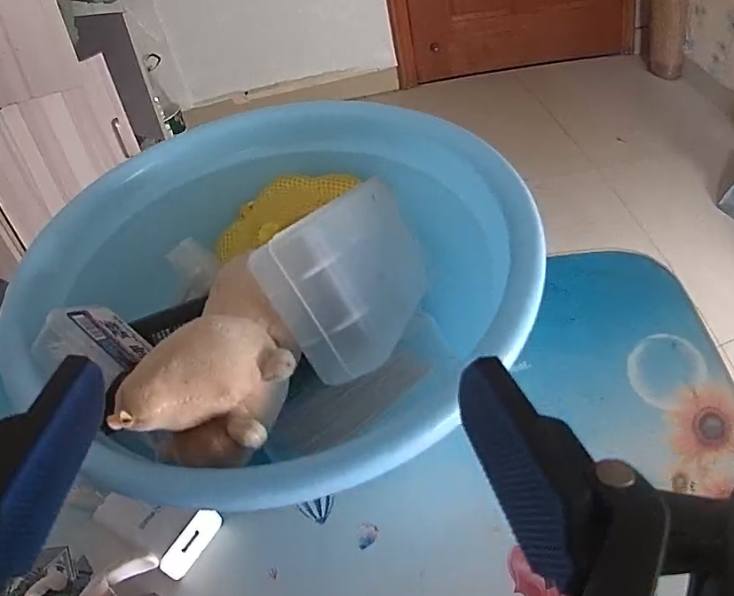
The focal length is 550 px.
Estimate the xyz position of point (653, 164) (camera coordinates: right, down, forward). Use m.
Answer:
(0.740, -0.304, 1.219)

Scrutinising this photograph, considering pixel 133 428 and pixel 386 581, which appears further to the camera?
pixel 386 581

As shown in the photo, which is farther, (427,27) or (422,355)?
(427,27)

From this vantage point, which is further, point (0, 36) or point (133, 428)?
point (0, 36)

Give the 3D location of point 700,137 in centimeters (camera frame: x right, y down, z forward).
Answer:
(94.8, -39.3, 126.5)

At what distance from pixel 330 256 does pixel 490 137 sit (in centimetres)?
131.7

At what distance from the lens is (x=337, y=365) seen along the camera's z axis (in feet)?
0.642

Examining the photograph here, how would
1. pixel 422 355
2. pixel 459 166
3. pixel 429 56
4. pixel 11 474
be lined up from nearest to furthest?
pixel 11 474
pixel 422 355
pixel 459 166
pixel 429 56

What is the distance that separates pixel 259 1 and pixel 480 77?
0.740 meters

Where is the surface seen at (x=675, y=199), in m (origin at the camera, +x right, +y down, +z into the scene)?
(0.738, -0.200, 1.125)

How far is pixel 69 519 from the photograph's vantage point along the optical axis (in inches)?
9.25

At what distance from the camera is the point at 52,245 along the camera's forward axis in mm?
252

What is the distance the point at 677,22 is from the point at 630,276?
1.570 meters

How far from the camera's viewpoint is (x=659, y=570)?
2.41 inches

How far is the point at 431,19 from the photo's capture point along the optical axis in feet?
4.845

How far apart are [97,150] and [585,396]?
105.2cm

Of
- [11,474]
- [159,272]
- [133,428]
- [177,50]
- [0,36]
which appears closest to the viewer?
[11,474]

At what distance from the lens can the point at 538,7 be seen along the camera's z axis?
1480 millimetres

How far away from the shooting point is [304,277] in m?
0.188

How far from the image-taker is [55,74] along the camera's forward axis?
753mm

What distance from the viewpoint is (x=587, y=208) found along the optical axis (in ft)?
3.785

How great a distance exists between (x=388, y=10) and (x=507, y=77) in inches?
17.55

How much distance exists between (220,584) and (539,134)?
1.387 m
